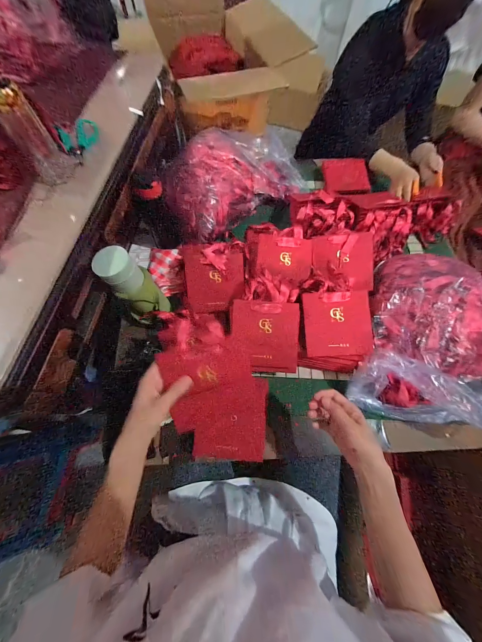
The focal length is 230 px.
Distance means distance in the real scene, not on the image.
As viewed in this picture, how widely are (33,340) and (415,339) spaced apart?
0.689 m

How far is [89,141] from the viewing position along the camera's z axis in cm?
46.9

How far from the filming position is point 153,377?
0.351m

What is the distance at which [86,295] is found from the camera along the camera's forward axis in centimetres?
42.3

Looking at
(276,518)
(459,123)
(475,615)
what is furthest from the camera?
(459,123)

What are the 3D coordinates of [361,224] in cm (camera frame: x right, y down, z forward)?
(32.6, -26.3, 61.9)

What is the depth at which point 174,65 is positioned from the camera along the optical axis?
97.3 centimetres

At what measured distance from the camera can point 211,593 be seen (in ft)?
0.816

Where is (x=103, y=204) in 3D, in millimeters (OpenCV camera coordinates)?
(-268, -227, 444)

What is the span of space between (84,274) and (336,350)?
521mm

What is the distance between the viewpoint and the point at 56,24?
0.541m

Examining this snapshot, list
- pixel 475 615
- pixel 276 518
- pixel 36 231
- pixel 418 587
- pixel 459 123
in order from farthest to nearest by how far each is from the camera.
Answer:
1. pixel 459 123
2. pixel 475 615
3. pixel 276 518
4. pixel 36 231
5. pixel 418 587

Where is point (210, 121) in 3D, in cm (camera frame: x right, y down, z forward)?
(-11.8, -77.5, 88.6)

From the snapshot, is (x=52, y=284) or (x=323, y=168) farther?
(x=323, y=168)

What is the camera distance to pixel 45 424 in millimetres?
638

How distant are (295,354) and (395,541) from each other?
0.318 m

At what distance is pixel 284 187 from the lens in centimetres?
73.9

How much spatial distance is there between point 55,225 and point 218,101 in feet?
2.710

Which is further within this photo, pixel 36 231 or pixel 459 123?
pixel 459 123

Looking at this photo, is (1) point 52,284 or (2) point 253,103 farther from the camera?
(2) point 253,103

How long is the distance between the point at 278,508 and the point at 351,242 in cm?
61.2

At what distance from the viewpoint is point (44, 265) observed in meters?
0.361

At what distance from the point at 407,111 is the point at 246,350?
3.545 feet
